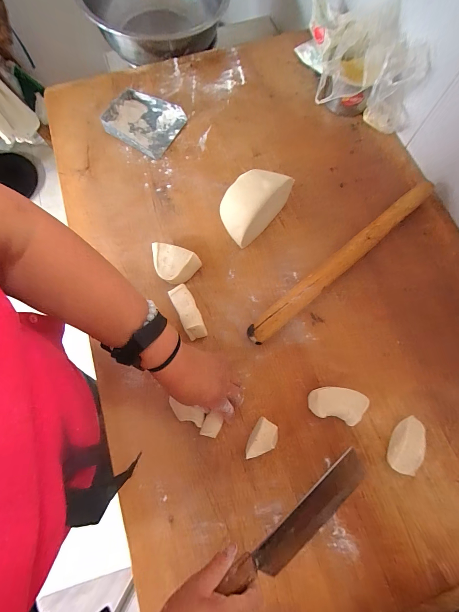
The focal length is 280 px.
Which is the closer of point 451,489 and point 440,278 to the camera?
point 451,489

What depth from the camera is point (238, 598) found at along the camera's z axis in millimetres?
307

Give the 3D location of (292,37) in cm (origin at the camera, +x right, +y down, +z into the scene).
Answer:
(16.8, -71.3, 73.8)

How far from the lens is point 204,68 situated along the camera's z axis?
72.6 centimetres

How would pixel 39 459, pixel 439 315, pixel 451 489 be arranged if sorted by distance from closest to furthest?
pixel 39 459 → pixel 451 489 → pixel 439 315

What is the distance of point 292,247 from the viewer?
1.841 feet

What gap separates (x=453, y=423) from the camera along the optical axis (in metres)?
0.463

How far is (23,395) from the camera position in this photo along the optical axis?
0.653 ft

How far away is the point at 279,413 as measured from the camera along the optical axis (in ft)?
1.515

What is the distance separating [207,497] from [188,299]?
0.313m

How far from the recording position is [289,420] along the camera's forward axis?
458 millimetres

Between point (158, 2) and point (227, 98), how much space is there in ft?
1.696

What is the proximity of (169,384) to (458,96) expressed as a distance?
0.723m

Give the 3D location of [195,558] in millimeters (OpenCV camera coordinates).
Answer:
(-49, 362, 398)

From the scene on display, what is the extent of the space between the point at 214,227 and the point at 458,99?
20.28 inches

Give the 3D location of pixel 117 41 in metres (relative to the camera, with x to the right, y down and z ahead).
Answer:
(-0.299, -0.705, 0.743)

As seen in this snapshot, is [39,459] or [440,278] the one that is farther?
[440,278]

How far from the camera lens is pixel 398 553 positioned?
1.328ft

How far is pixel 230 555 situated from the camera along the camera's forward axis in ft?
1.115

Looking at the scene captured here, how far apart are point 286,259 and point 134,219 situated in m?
0.325

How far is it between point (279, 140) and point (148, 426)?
65.0 cm

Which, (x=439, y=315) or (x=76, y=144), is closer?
(x=439, y=315)

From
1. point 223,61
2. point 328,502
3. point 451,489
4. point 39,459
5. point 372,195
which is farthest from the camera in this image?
point 223,61
